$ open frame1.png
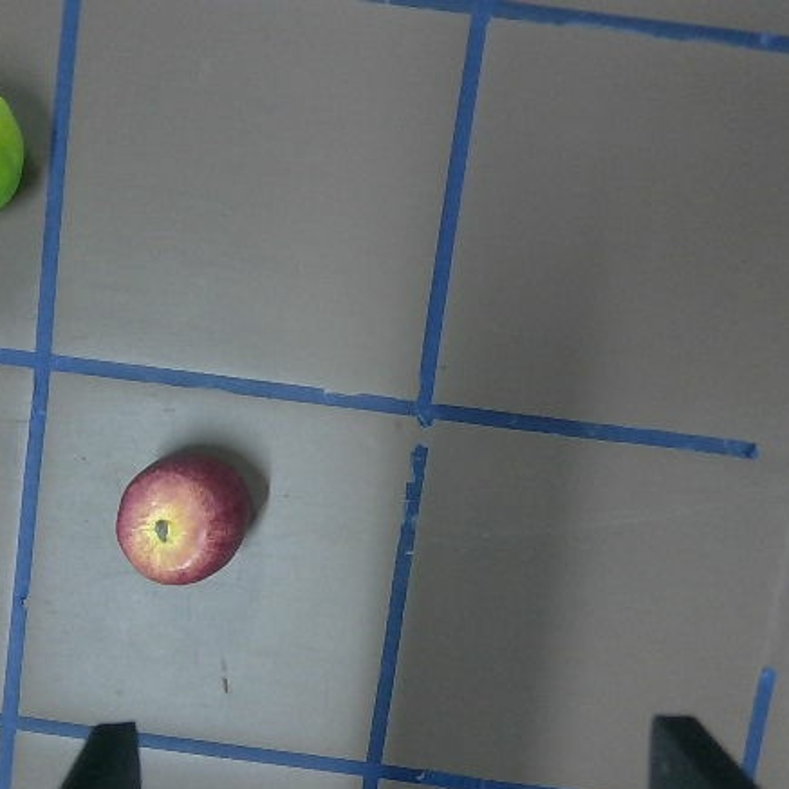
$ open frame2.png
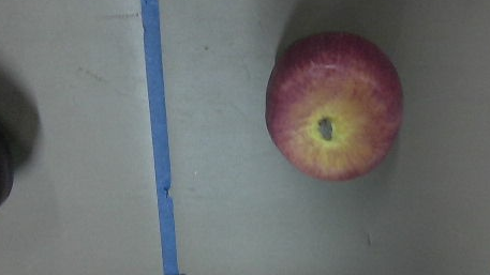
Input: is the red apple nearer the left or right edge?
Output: right
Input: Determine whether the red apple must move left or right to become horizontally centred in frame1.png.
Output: right
